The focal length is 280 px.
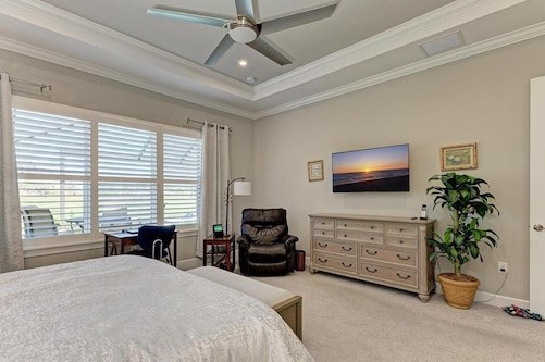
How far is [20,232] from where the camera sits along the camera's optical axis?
111 inches

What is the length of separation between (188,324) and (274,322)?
418 mm

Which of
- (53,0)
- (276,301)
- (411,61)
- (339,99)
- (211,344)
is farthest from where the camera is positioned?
(339,99)

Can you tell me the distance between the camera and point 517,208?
119 inches

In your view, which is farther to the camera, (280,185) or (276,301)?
(280,185)

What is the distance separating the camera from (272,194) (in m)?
5.37

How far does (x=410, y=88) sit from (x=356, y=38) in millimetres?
1047

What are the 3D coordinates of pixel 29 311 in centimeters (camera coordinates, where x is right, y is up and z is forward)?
(-121, -65, 130)

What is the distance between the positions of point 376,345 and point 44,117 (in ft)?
13.6

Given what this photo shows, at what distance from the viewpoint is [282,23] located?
2141 mm

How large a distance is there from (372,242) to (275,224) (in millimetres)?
1655

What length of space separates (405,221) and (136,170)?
3625 mm

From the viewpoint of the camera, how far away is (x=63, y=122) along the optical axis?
3.24 m

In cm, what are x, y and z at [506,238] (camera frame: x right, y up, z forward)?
(248, -62, 306)

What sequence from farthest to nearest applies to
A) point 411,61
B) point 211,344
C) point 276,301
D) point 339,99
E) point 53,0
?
point 339,99, point 411,61, point 53,0, point 276,301, point 211,344

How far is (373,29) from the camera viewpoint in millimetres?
3173

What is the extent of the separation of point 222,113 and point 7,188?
3238 mm

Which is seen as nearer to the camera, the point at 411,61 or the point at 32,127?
the point at 32,127

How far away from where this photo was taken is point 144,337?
109cm

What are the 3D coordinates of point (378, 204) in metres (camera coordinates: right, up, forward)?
(1.49, -0.35, 4.03)

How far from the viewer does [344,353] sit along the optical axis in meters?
2.14

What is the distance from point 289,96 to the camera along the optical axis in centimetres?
468

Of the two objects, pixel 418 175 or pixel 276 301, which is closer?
pixel 276 301
